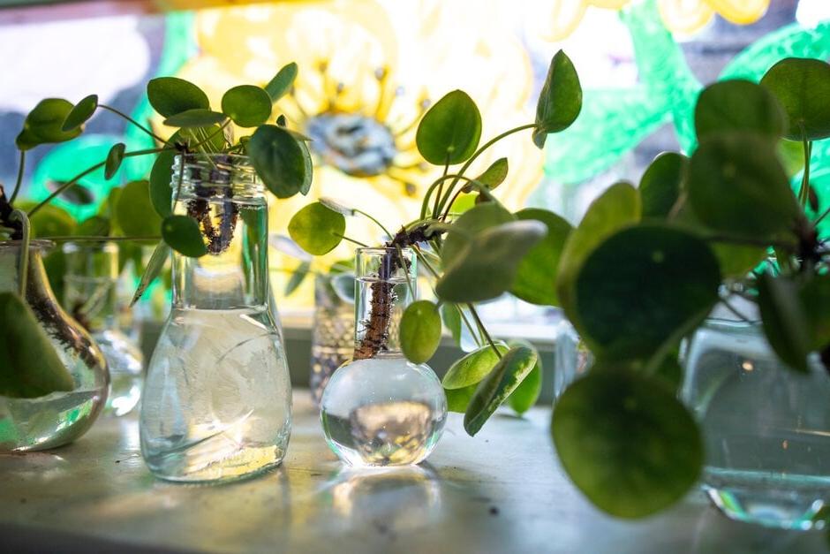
the round green leaf at (626,443) distance from lens: 43.8 cm
the clear glass bottle at (217,337) distance to camera: 55.1 cm
larger camera distance the spot at pixel (641,48) or the large green leaf at (645,291): the spot at pixel (641,48)
depth at the spot at pixel (450,112): 57.1 cm
camera-nearest of the spot at pixel (461,105) and the spot at pixel (675,252): the spot at pixel (675,252)
the round green leaf at (626,443) distance from the spot at pixel (450,112): 20.7 cm
